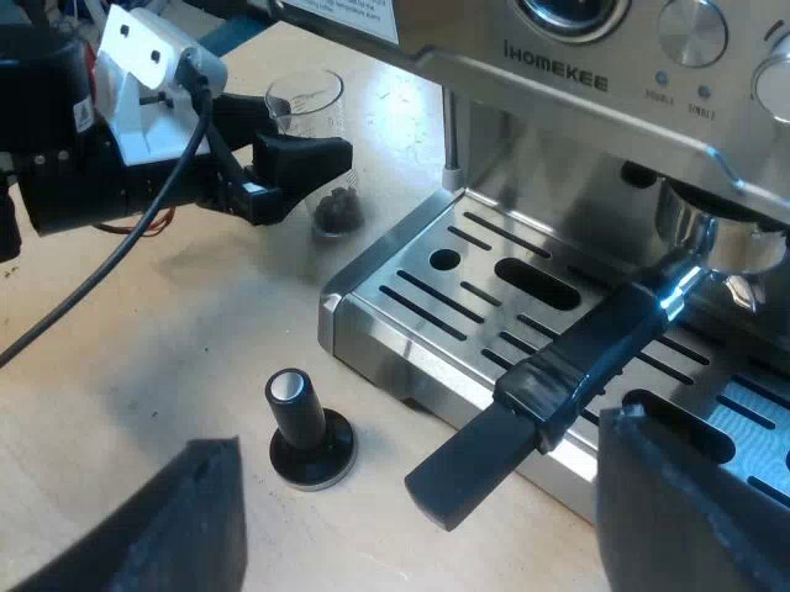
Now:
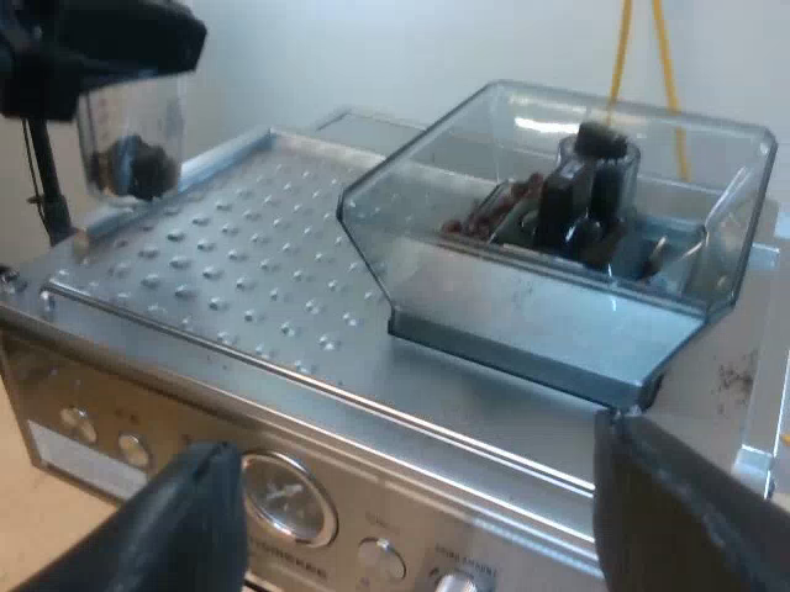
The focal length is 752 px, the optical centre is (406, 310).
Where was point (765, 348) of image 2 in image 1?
out of view
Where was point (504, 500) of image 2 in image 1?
out of view
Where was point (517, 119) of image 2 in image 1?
out of view
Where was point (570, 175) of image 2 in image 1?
out of view
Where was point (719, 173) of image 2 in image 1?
out of view
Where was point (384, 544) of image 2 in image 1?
[702, 0]
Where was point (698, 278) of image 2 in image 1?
out of view
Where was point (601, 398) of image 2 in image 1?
out of view
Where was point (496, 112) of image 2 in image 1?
out of view
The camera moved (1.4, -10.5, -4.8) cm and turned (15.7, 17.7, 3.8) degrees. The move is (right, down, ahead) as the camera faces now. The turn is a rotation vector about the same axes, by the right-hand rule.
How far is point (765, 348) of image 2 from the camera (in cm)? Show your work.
In image 1: out of view, so can't triangulate
Depth by eye ~ 29.4 cm
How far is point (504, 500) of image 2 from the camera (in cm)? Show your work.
In image 1: out of view, so can't triangulate
Depth by eye ~ 22.9 cm
